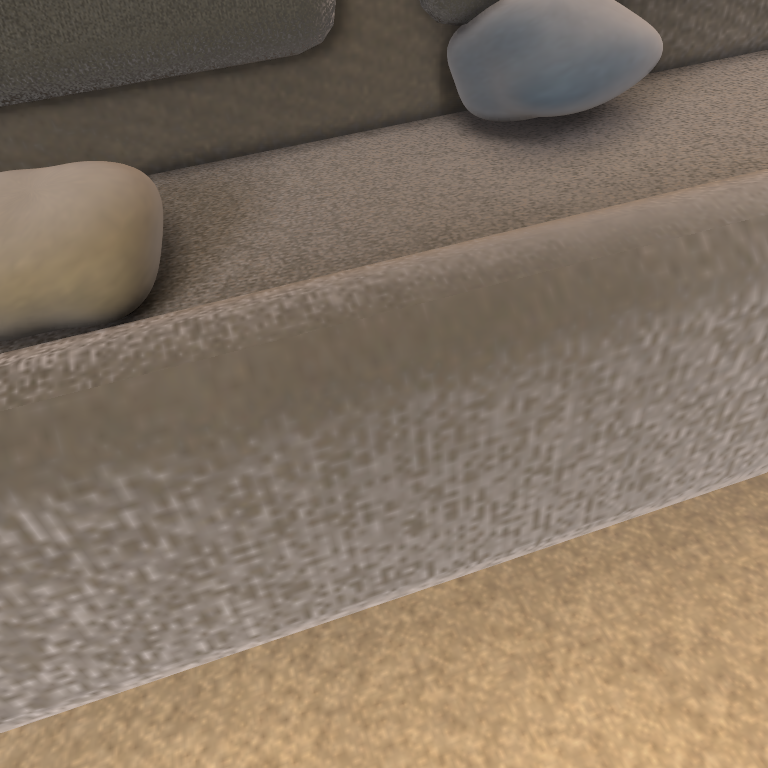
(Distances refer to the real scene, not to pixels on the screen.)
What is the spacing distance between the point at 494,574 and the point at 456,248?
74.0cm

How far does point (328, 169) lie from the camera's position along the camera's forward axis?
3.755 ft

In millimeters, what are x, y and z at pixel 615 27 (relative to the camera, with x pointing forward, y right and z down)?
(1029, 379, -583)

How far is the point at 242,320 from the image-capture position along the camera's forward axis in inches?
22.88

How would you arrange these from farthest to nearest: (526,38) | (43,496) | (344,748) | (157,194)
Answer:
(526,38) > (344,748) > (157,194) > (43,496)

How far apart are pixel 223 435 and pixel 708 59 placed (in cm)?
144.7

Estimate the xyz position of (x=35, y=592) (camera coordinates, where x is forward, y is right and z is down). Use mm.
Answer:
(604, -335, 200)

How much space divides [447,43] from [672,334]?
33.15 inches

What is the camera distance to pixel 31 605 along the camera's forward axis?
613mm

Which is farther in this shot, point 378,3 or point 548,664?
point 378,3

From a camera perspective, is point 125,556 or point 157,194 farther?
point 157,194

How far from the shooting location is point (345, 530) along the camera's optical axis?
691 mm

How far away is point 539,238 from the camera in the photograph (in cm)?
64.1

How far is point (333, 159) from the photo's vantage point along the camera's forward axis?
1179 millimetres

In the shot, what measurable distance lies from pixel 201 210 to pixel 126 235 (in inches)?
12.17

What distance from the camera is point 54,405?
53.3 cm

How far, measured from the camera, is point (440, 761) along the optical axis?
95.2cm

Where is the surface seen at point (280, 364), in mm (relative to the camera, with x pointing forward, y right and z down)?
(565, -93, -18)

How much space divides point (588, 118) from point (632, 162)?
227mm

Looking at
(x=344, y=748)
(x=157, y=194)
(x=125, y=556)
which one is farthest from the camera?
(x=344, y=748)

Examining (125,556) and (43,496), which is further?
(125,556)

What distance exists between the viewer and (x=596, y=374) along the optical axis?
66.1 centimetres

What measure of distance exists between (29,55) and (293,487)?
83.0cm
